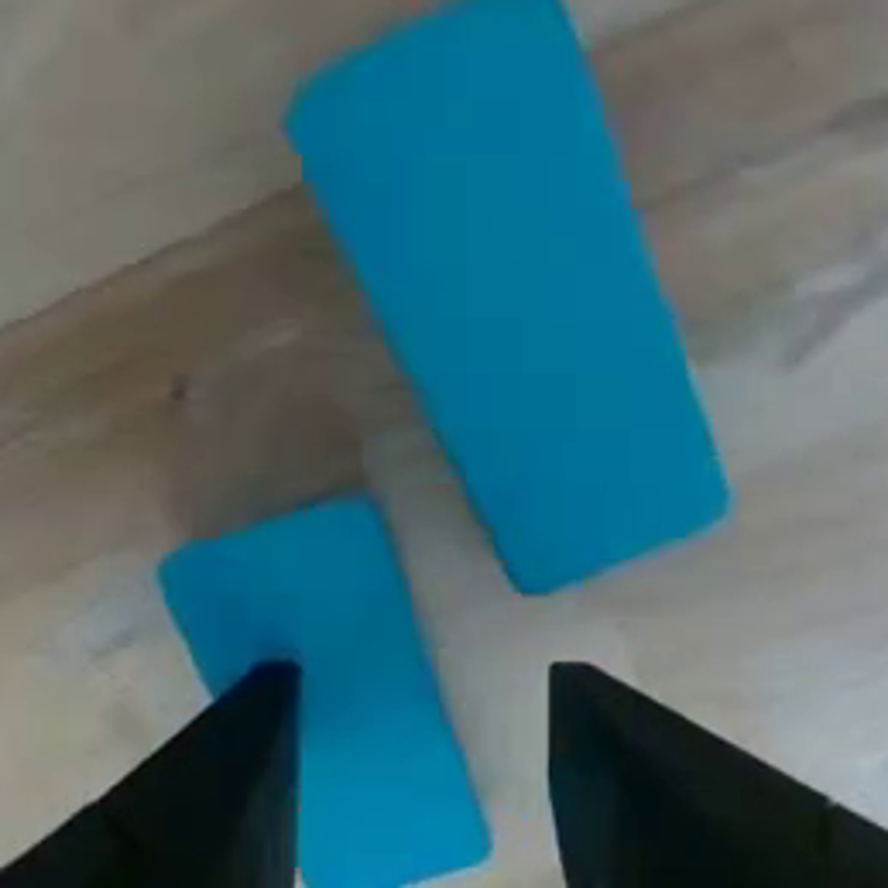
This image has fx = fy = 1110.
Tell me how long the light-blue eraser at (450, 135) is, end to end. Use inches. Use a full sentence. At full length, the light-blue eraser at (450, 135) measures close to 2 in.
